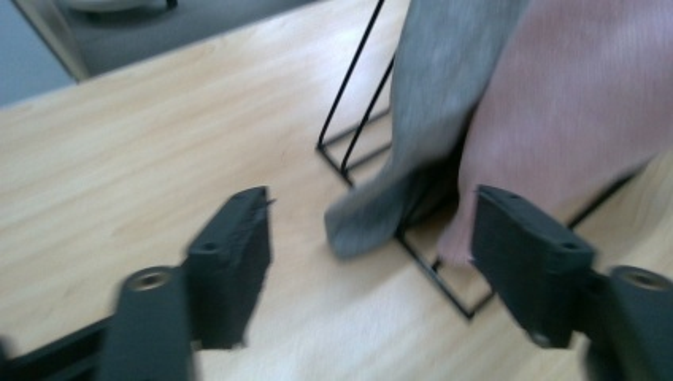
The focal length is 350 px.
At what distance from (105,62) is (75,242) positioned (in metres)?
1.41

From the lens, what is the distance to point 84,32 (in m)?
1.43

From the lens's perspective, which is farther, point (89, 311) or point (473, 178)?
point (89, 311)

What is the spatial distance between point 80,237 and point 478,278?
256 mm

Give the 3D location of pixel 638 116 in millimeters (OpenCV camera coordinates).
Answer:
(94, -23, 106)

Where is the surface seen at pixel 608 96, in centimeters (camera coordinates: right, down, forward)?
(8.6, -3.0, 10.8)

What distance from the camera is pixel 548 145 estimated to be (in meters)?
0.13

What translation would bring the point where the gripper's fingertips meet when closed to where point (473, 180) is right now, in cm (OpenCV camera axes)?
(5.3, -1.2, 4.4)

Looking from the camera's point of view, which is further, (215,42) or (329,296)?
(215,42)

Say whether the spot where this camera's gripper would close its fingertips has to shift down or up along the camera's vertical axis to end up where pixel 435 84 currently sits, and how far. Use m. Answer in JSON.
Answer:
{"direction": "up", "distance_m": 0.051}

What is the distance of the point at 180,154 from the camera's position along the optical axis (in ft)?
0.87

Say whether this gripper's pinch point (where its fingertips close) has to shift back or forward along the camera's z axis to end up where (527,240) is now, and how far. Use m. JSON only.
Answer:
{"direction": "back", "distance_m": 0.038}

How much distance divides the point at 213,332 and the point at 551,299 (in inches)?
2.81

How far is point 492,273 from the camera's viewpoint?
0.09m

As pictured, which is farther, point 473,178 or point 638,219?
point 638,219

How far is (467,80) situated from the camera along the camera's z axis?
140 millimetres

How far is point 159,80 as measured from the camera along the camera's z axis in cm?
31.9

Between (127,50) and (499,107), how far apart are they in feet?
5.26

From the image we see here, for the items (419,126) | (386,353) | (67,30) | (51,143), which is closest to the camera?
(419,126)

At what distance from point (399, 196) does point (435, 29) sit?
4.11 inches

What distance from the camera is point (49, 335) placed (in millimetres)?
190

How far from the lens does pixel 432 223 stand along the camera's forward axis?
0.23 m

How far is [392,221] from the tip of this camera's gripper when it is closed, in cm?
10.8

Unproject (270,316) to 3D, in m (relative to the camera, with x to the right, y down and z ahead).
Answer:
(-0.038, 0.072, 0.196)

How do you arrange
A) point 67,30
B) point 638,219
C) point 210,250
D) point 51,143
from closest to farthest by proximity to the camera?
point 210,250 < point 638,219 < point 51,143 < point 67,30

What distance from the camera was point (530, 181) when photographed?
14.0 centimetres

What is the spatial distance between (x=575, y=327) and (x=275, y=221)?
0.603 feet
